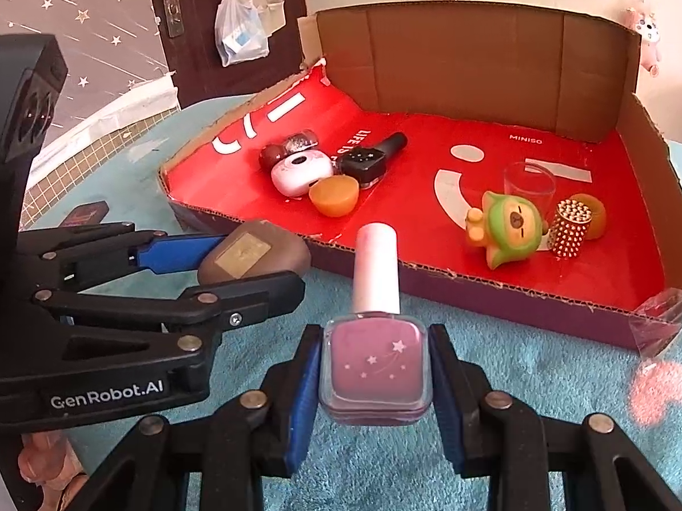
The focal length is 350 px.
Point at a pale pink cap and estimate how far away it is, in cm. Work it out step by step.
Location: (377, 242)
Edges: (354, 268), (397, 268)
Apparent span = 397 - 354 = 43 px
Physical span ≈ 1.7 cm
Distance = focal length · physical span / apparent span = 350 · 1.7 / 43 = 13.8 cm
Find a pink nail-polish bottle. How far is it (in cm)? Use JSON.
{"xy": [374, 381], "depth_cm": 9.9}
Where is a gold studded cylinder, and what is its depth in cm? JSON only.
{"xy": [571, 221], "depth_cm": 19.0}
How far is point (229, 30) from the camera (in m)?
0.933
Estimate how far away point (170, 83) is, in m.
0.811
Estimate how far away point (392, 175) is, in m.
0.295
